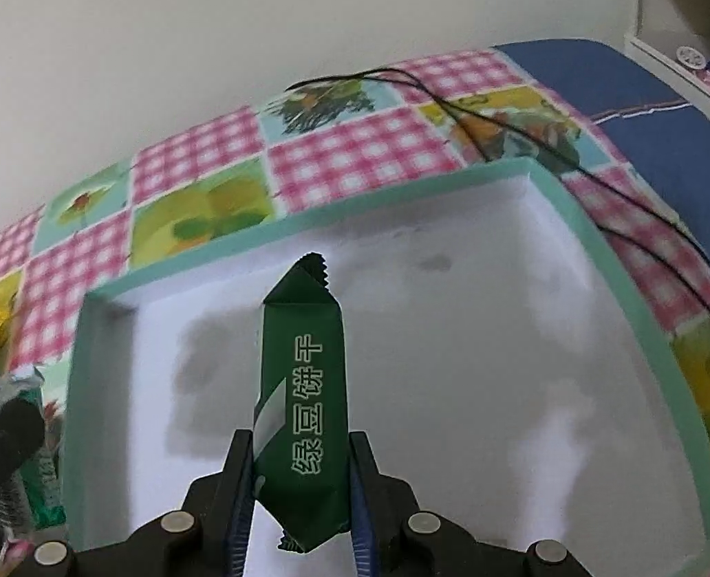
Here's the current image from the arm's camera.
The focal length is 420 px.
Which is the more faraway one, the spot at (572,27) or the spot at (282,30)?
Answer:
The spot at (572,27)
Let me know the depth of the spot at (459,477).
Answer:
About 16.3 cm
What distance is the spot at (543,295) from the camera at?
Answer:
About 20.8 cm
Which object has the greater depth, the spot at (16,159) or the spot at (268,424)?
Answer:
The spot at (16,159)
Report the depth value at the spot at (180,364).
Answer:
About 21.7 cm
